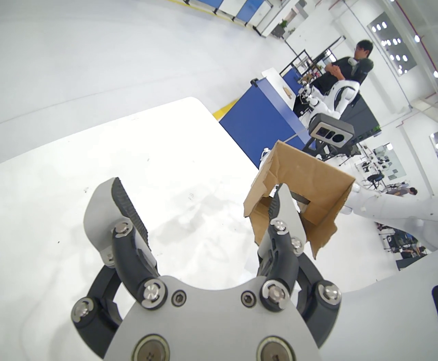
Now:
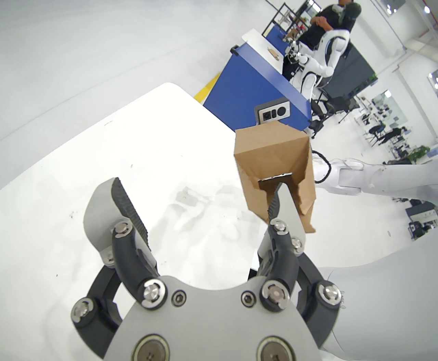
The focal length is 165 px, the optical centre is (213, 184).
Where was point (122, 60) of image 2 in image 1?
[150, 71]
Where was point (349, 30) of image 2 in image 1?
[360, 83]
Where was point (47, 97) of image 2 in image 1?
[74, 88]
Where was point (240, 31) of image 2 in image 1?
[260, 68]
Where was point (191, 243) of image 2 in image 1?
[188, 244]
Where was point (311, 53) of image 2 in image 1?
[321, 97]
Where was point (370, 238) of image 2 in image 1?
[358, 284]
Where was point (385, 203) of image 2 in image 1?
[376, 251]
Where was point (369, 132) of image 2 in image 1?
[368, 179]
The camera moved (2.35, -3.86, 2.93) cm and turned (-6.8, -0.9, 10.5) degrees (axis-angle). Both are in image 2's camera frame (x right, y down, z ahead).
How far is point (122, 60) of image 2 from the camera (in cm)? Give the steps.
In image 1: (150, 71)
Lens distortion: too large to triangulate
Depth by eye ≈ 154.4 cm
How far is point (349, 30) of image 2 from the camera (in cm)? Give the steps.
In image 1: (360, 83)
Lens distortion: too large to triangulate
Depth by eye ≈ 154.8 cm
